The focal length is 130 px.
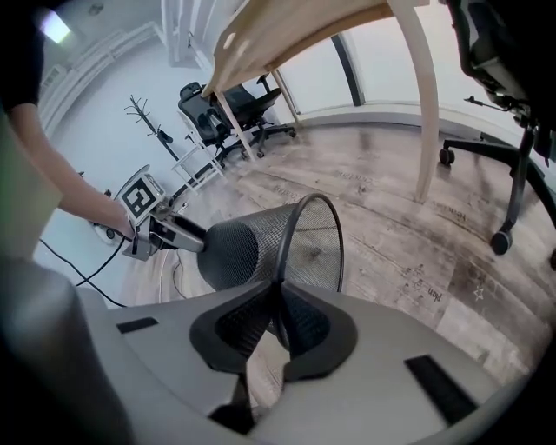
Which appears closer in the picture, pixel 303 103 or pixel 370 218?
pixel 370 218

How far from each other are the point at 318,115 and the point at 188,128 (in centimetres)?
145.5

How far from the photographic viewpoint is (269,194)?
2.183ft

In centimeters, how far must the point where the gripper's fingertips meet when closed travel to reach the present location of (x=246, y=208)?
61.4

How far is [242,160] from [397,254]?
153.5cm

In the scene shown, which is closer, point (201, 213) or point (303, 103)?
point (201, 213)

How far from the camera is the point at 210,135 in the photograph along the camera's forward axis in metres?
1.392

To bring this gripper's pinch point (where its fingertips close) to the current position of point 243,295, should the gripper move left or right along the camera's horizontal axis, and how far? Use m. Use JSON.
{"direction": "left", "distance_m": 0.018}

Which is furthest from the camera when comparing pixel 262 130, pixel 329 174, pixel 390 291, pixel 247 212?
pixel 262 130

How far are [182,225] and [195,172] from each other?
2.362 meters

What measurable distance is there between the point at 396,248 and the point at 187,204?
168.7 centimetres

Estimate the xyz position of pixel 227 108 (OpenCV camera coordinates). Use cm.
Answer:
(-42.1, -88.2, 82.0)

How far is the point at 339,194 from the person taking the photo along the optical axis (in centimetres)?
45.8

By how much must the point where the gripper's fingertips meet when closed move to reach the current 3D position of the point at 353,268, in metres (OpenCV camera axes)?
(0.187, 0.070, 0.183)

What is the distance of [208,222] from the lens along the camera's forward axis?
0.789 m

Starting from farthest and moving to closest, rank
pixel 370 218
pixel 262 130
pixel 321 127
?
1. pixel 262 130
2. pixel 321 127
3. pixel 370 218

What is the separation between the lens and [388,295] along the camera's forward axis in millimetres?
214

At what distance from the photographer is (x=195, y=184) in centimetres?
186.8

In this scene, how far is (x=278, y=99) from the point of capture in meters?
1.344

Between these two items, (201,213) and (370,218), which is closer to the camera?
(370,218)

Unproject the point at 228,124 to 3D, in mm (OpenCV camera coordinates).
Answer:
(-492, -893, 1039)

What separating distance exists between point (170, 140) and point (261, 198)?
1985mm

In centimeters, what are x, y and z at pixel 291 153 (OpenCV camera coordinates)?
(8.2, -47.9, 89.7)

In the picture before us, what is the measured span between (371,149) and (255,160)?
95.3 centimetres

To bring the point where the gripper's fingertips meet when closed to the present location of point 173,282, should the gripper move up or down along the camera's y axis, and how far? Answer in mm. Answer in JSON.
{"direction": "down", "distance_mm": 291}

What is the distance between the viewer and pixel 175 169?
3.778 ft

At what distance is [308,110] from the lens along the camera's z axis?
136.4 centimetres
